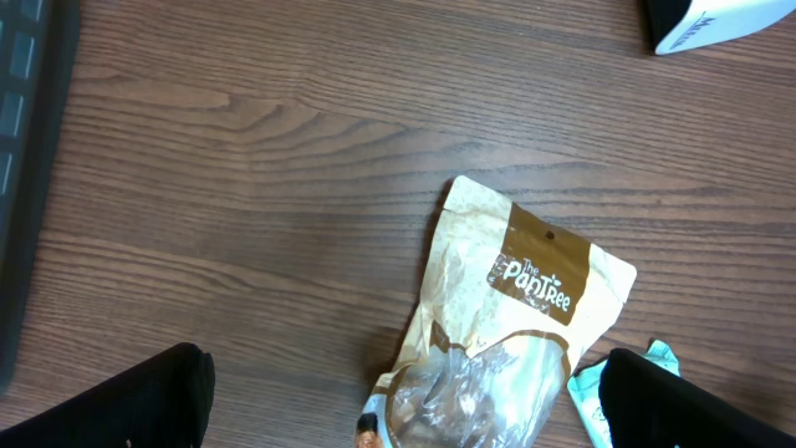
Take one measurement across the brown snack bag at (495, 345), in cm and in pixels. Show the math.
Physical size ≈ 11.3 cm
Endpoints: (416, 314), (568, 374)
Size in pixels = √((568 − 416)² + (374 − 314)²) = 163 px
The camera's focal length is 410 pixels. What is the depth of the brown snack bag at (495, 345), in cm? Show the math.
Distance = focal length × physical size ÷ size in pixels = 410 × 11.3 ÷ 163 = 28.4 cm
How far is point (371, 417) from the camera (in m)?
0.26
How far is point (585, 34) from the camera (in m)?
0.29
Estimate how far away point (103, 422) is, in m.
0.07
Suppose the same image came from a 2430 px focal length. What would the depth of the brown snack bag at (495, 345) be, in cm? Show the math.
Distance = focal length × physical size ÷ size in pixels = 2430 × 11.3 ÷ 163 = 168.5 cm
